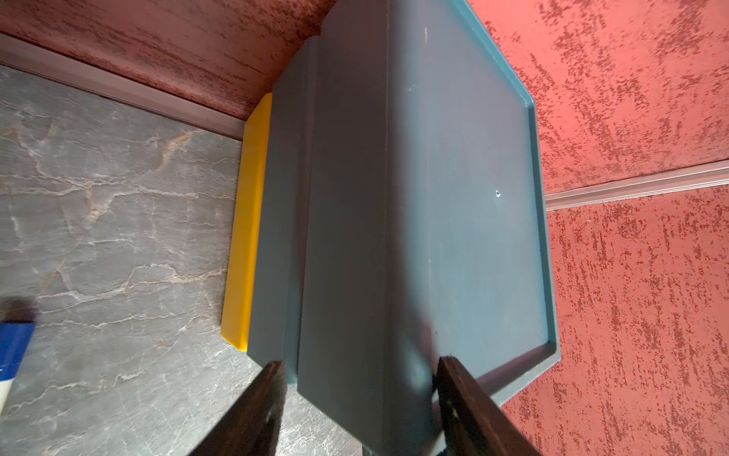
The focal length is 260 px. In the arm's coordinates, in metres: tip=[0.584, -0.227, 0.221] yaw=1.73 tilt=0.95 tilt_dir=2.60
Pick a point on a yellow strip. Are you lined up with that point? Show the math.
Yellow strip: at (246, 219)
Where the gripper would land, going straight down: (332, 359)
Error right in the picture ≈ 0.001 m
Error up in the picture ≈ 0.079 m
Picture right, in the arm's axes = (cos(yaw), sin(yaw)) = (cos(1.73), sin(1.73)) = (-0.159, 0.987)
Picture up, in the arm's axes = (-sin(yaw), cos(yaw)) = (-0.987, -0.159)
Move = error right * picture right + error up * picture up = 0.001 * (-0.159, 0.987) + 0.079 * (-0.987, -0.159) = (-0.078, -0.012) m
New position = tip + move = (0.584, -0.227) + (-0.078, -0.012) = (0.506, -0.239) m
Length of the move = sqrt((-0.078)^2 + (-0.012)^2) = 0.079 m
Lined up (within 0.02 m)? 0.079 >= 0.02, so no
